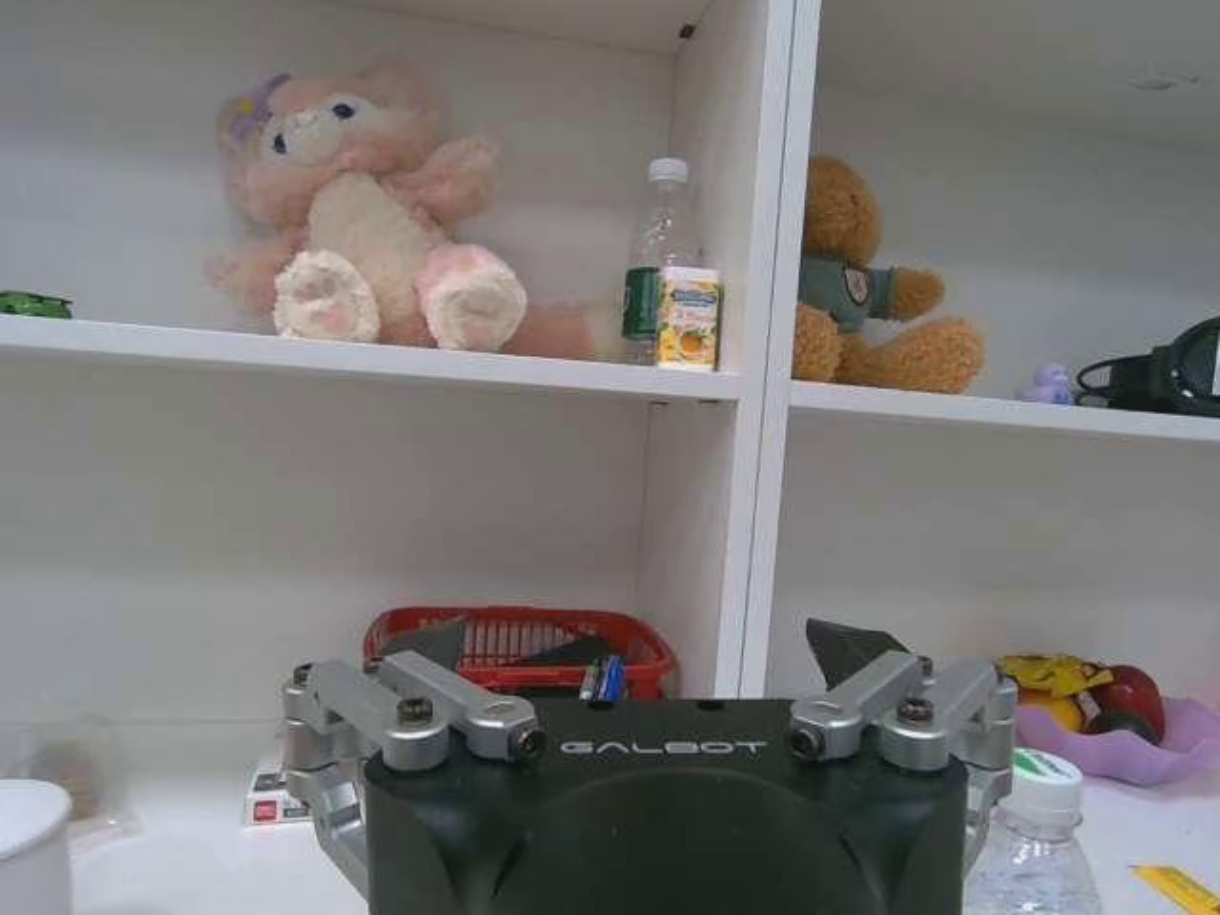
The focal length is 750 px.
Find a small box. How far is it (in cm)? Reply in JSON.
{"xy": [689, 319], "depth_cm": 55.9}
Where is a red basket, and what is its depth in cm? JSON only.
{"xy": [502, 633], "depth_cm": 73.4}
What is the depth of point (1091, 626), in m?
0.886
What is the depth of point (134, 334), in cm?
44.4
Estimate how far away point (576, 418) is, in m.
0.744
